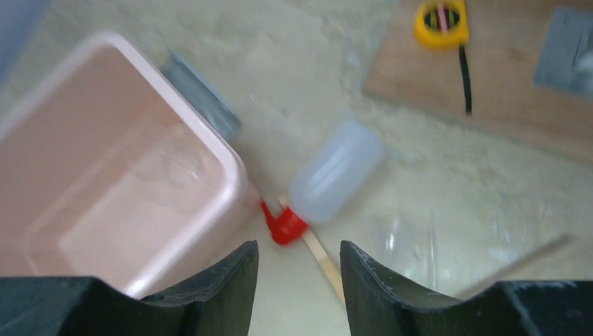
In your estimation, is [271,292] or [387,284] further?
[271,292]

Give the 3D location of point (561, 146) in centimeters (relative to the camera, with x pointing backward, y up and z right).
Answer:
(-31.0, 2.6, 26.8)

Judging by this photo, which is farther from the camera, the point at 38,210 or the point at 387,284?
the point at 38,210

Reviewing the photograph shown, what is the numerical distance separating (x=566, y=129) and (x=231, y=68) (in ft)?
1.305

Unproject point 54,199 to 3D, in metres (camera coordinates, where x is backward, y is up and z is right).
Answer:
(-0.358, -0.034, -0.295)

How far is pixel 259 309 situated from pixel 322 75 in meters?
0.292

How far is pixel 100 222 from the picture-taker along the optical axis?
0.398 meters

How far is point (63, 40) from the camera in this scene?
1.583 ft

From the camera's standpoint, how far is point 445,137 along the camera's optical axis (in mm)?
345

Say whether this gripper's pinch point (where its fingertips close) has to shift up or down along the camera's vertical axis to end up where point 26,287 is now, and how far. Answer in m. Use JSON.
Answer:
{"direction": "up", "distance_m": 0.023}

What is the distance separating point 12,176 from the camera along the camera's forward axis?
0.997 feet

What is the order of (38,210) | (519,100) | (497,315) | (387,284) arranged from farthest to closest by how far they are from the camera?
(38,210)
(519,100)
(387,284)
(497,315)

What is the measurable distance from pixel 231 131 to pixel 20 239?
312mm

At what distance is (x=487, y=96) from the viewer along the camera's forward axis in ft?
1.095

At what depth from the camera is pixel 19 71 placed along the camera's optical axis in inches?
19.07

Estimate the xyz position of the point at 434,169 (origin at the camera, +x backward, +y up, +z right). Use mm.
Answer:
(-340, 3, 149)

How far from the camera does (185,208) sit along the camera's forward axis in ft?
1.249

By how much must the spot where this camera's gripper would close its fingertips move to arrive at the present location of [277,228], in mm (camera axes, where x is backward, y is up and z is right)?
(-172, -23, -23)

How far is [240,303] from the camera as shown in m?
0.100

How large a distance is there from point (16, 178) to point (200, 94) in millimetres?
223

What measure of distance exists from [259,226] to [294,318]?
4.24 inches

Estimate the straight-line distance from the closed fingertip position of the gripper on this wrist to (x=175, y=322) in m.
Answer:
0.097

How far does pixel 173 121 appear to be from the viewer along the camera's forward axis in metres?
0.408

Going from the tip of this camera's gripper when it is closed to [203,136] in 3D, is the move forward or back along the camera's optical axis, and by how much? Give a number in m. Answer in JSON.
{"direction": "forward", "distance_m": 0.087}

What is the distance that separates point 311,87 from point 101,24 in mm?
365

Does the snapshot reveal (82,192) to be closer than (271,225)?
No

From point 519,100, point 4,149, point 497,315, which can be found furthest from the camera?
point 519,100
